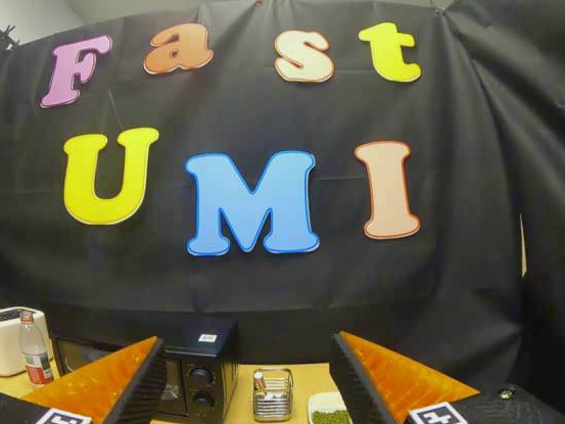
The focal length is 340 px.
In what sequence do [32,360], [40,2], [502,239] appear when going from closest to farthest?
[32,360]
[502,239]
[40,2]

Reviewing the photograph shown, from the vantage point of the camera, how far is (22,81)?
34.33 inches

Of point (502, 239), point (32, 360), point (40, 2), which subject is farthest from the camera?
point (40, 2)

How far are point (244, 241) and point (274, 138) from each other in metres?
0.330

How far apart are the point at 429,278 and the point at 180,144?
0.819 metres

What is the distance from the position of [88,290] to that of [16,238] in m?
0.333

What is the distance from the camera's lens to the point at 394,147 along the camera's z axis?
0.882m

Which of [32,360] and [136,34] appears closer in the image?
[32,360]

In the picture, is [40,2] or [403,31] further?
[40,2]

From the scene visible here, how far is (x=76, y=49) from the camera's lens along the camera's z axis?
92.9 centimetres

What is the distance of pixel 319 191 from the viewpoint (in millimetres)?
863

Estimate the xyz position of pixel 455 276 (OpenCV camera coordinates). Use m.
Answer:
(0.485, 0.202, 0.806)

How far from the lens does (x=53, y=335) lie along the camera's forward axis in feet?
1.518

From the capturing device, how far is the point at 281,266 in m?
0.835

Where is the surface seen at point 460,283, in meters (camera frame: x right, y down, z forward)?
(0.502, 0.225, 0.800)

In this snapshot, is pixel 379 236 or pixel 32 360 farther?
pixel 379 236

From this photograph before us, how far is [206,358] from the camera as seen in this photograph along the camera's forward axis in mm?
467

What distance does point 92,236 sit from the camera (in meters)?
0.837

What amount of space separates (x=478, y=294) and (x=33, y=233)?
4.460 feet

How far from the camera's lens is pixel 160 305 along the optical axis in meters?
0.820

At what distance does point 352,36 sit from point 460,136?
519 mm

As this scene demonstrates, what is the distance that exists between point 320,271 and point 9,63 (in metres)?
1.525

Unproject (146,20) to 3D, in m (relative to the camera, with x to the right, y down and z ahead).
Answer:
(-0.500, -0.841, 0.978)
